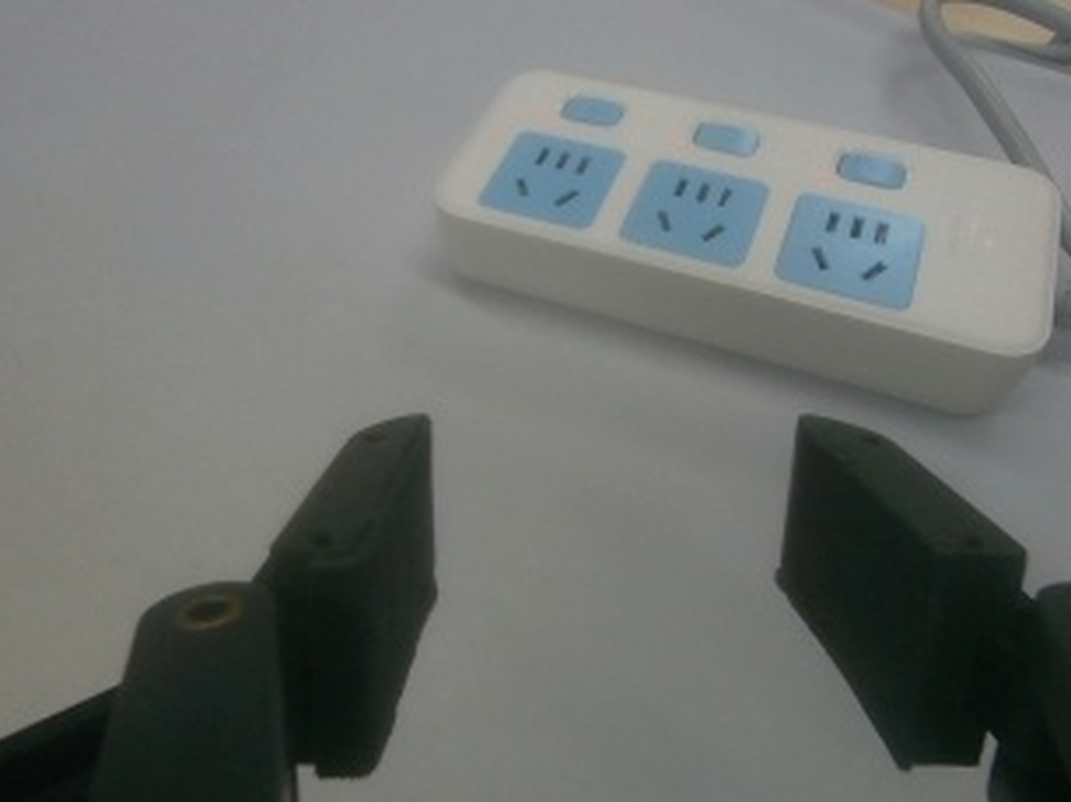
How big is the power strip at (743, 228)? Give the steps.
Actual size ≈ 16.2 cm
Edge pixels: (460, 158), (1051, 306)
Apparent size = √((1051 − 460)² + (306 − 158)²) = 609 px
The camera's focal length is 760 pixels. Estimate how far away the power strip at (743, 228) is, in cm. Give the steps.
Distance = focal length × actual size ÷ apparent size = 760 × 16.2 ÷ 609 = 20.2 cm
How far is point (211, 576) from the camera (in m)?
0.19
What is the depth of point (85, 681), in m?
0.18
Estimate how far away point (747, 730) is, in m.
0.17
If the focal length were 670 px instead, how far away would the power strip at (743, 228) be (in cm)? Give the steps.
Distance = focal length × actual size ÷ apparent size = 670 × 16.2 ÷ 609 = 17.8 cm
